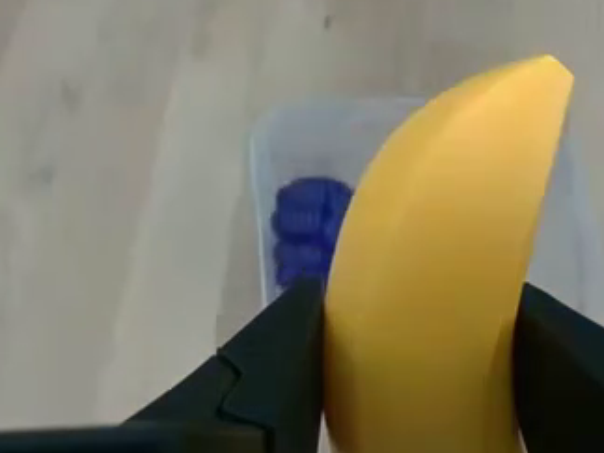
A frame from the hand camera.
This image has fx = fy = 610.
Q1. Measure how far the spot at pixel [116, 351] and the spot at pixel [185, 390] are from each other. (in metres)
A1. 0.240 metres.

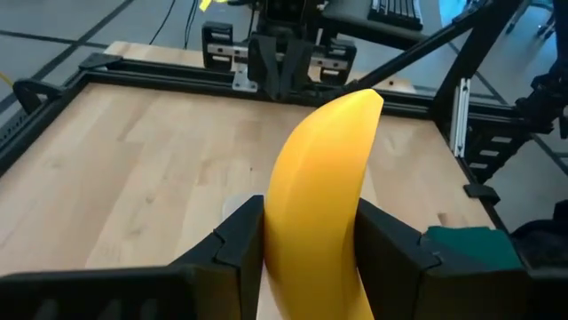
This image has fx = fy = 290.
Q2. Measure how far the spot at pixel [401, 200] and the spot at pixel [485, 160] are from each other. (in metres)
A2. 0.398 metres.

